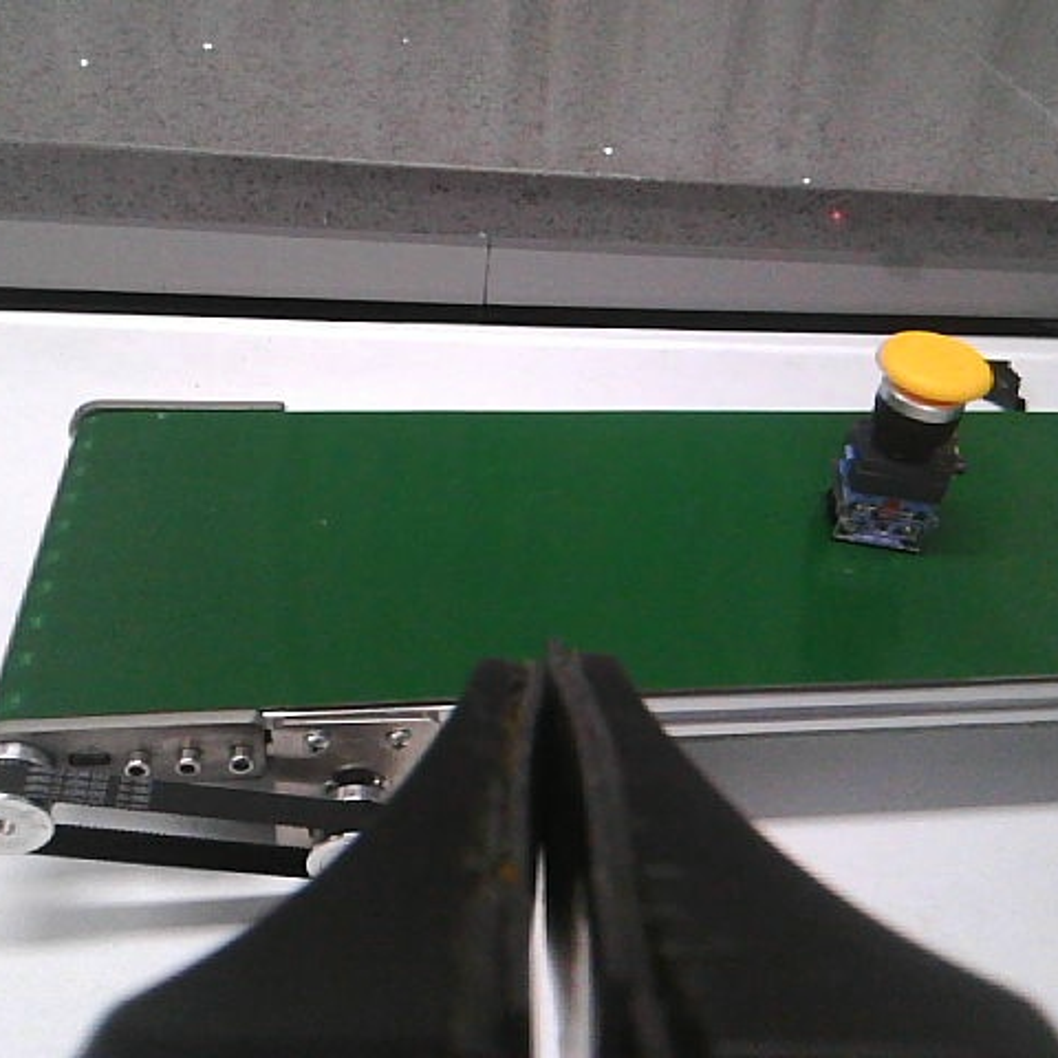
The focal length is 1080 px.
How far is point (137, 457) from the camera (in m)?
0.400
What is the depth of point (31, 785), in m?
0.292
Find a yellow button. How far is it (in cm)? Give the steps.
Position in the image: (935, 369)
Edge pixels: (881, 352), (990, 385)
Apparent size = sqrt((990 - 881)^2 + (385 - 352)^2) = 114 px
Real size ≈ 3.6 cm
Distance from the camera = focal length * real size / apparent size = 1080 * 3.6 / 114 = 34.1 cm
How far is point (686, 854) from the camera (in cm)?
7.7
